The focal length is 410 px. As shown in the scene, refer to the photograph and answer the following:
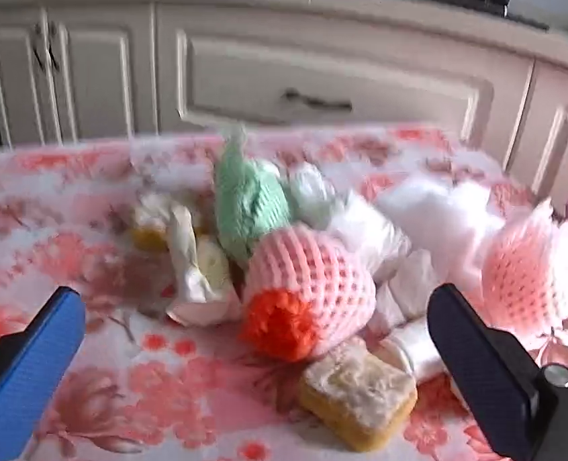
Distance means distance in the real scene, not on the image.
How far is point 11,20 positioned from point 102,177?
0.901 m

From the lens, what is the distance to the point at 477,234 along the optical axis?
0.313 m

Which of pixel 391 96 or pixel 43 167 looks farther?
pixel 391 96

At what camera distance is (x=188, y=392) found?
24.8cm

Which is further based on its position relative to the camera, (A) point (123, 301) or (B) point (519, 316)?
(A) point (123, 301)

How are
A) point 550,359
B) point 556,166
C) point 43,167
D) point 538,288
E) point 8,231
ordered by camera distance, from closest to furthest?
point 538,288 < point 550,359 < point 8,231 < point 43,167 < point 556,166

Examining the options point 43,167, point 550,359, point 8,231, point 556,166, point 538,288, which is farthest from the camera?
point 556,166

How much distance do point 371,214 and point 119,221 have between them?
9.34 inches

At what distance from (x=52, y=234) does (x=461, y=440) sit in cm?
38.3

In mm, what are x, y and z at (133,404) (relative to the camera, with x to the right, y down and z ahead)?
(-92, 113, 234)

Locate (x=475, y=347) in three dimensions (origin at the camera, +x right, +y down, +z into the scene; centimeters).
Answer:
(4.6, 2.9, 9.0)

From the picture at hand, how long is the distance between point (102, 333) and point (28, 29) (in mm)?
1044

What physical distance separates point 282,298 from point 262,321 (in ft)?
0.080

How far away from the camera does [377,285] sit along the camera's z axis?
0.310 m

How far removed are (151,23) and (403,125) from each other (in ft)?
1.831

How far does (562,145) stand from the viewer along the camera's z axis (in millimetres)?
605

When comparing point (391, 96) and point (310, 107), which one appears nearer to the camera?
point (391, 96)

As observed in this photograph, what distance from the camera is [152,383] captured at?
24.9 cm

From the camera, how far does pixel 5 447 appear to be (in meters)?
0.064

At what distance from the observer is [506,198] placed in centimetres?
47.9

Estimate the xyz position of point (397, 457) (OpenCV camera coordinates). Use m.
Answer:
(0.070, 0.141, 0.220)

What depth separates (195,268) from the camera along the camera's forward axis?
27.3 centimetres

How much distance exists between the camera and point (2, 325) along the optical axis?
0.260 meters
